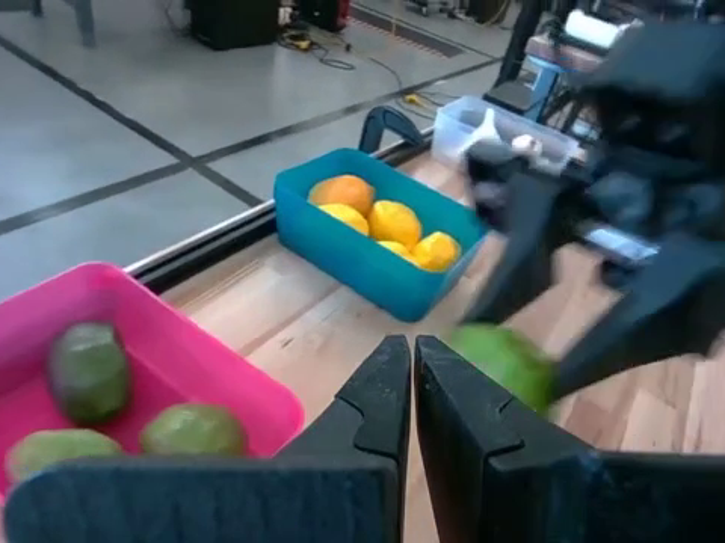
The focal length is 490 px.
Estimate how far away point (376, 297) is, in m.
0.438
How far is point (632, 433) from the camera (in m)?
0.395
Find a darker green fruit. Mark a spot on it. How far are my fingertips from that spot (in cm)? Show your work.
Where the fingertips would meet: pixel (415, 360), depth: about 11.0 cm
Darker green fruit: pixel (89, 379), depth: about 28.3 cm
Forward = object depth - fingertip depth = 28.3 - 11.0 = 17.3 cm
Right of the fingertips: about -17.3 cm
Down from the fingertips: about 4.1 cm
Straight-line distance = sqrt(forward^2 + right^2 + down^2) = sqrt(17.3^2 + (-17.3)^2 + 4.1^2) = 24.8 cm
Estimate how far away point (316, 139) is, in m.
2.646
